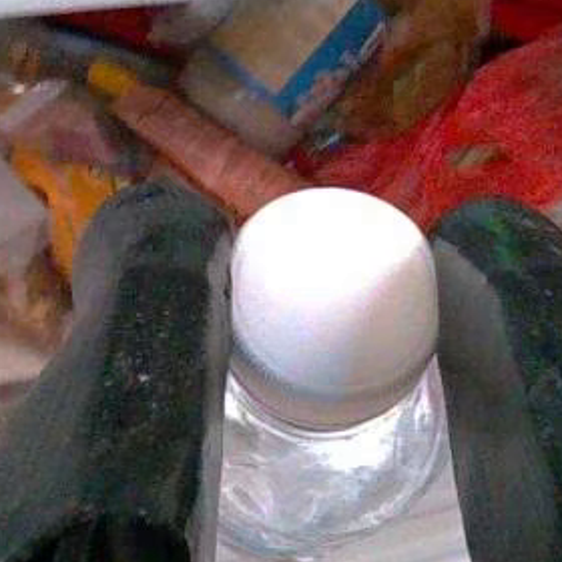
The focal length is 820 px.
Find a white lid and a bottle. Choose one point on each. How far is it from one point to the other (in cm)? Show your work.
White lid: at (334, 308), depth ≈ 9.0 cm
Bottle: at (334, 398), depth ≈ 9.0 cm
Difference across the image ≈ 1.0 cm
Depth difference = 9.0 − 9.0 = 0.0 cm
Distance = √(difference across the image² + depth difference²) = √(1.0² + 0.0²) = 1.0 cm
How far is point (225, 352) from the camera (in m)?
0.08
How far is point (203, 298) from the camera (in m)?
0.08
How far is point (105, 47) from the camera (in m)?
0.48
